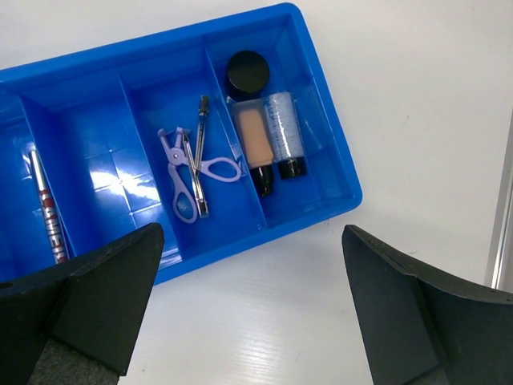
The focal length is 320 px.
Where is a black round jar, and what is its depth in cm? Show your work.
Location: (248, 74)
Endpoints: (248, 50), (248, 99)
Apparent span = 99 - 50 = 49 px
Physical span ~ 4.9 cm
Distance = focal length * physical span / apparent span = 320 * 4.9 / 49 = 32.0 cm
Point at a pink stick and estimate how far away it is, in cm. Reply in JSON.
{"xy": [48, 212], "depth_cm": 30.2}
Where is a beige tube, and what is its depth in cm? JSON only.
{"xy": [252, 144], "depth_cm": 32.4}
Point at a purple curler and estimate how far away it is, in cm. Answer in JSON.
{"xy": [175, 157], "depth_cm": 32.1}
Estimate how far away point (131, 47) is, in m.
0.257
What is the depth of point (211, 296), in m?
0.342
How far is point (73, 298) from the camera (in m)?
0.081
